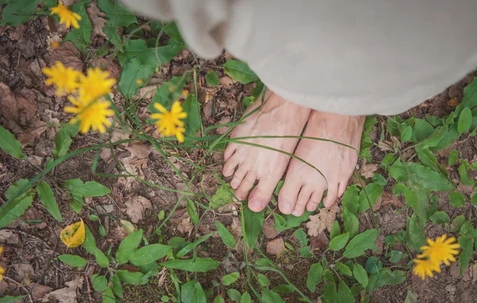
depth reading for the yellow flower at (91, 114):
18.7 inches
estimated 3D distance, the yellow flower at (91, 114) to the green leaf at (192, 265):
10.5 inches
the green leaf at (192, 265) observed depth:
25.8 inches
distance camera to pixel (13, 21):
25.8 inches
